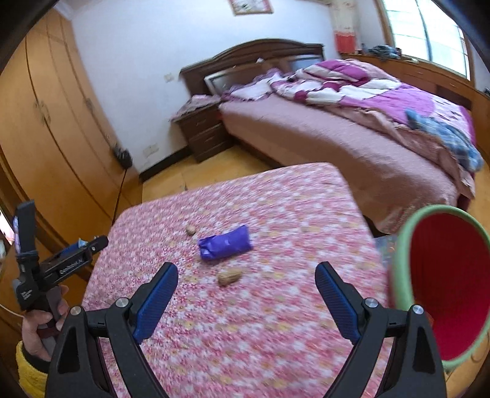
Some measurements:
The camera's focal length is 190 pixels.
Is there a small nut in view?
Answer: yes
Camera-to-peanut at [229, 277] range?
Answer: roughly 23.5 centimeters
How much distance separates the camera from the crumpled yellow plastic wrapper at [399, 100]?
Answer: no crumpled yellow plastic wrapper visible
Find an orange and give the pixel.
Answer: not in view
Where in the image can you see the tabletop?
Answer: [275, 321]
